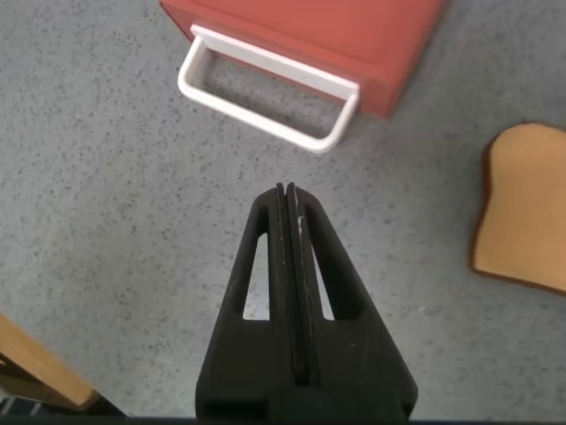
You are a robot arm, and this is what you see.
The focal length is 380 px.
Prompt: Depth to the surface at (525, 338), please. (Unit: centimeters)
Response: about 29.8 cm

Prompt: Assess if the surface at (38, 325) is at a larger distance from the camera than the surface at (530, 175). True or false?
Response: true

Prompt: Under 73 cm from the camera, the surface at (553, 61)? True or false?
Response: true

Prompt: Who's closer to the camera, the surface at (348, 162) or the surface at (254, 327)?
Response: the surface at (254, 327)

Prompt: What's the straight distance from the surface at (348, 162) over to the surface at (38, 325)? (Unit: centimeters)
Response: about 35.2 cm

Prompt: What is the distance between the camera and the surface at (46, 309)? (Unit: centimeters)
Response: about 37.7 cm

